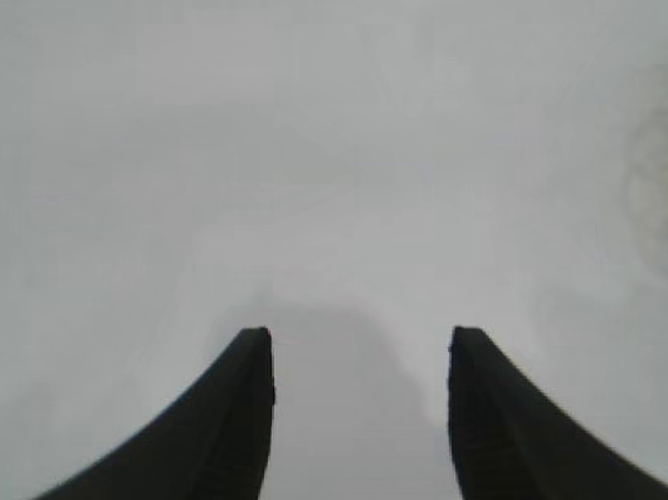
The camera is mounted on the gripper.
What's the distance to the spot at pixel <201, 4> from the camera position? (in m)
about 0.352 metres
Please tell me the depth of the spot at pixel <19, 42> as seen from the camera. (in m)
about 0.362 metres
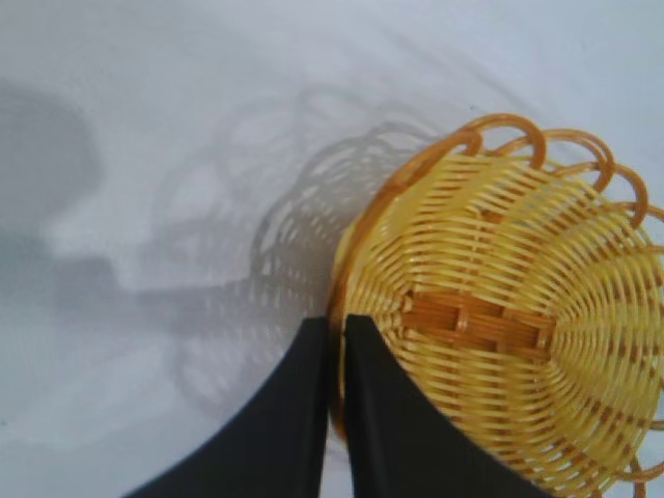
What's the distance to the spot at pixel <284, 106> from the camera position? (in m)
about 0.169 metres
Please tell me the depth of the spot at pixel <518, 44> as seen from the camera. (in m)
about 0.219 metres
